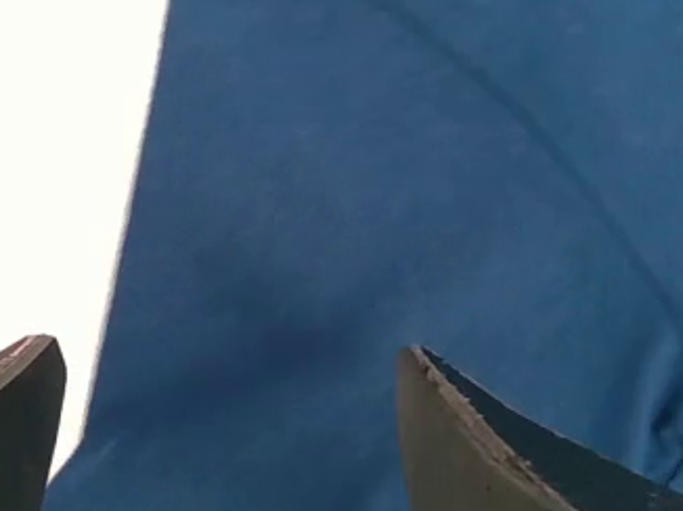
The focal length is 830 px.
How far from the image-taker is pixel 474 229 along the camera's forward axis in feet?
0.765

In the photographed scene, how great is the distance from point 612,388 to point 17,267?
0.169 meters

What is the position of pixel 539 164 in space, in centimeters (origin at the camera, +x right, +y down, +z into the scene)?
(5.4, -2.5, 23.6)

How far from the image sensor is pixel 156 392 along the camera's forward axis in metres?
0.220

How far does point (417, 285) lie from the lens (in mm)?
231

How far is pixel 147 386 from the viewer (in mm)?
220

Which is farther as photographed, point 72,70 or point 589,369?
point 589,369

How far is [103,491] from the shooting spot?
21.8 cm

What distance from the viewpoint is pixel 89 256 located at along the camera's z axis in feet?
0.710

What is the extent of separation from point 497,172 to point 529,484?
0.157 m

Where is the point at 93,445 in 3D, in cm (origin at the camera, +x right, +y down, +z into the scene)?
(-6.8, 5.2, 21.8)

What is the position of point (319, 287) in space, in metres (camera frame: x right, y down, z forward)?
(-0.006, 0.009, 0.227)

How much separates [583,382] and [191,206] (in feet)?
0.395

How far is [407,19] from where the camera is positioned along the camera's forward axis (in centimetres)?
22.7

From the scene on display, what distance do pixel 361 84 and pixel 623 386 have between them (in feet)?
0.369

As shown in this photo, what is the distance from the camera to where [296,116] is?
0.224 metres

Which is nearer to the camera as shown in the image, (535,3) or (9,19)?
(9,19)

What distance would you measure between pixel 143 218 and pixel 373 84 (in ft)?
0.237

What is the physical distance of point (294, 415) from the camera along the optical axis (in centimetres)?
22.7

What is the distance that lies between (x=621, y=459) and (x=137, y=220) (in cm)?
15.1
